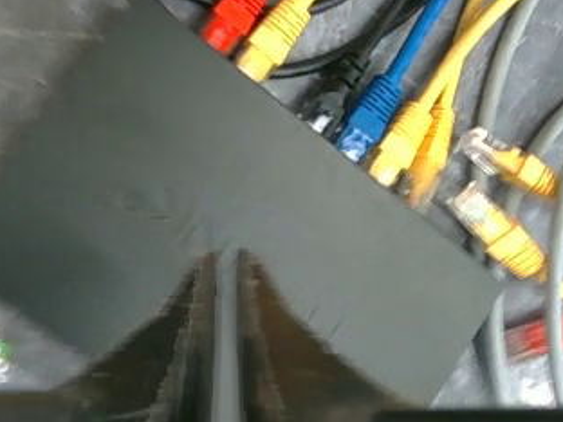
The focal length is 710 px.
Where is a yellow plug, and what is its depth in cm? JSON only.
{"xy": [276, 35], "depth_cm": 23.2}
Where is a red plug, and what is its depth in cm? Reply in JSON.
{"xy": [240, 8], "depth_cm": 23.1}
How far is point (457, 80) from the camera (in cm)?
26.3
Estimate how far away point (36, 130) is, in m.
0.205
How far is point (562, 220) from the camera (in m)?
0.250
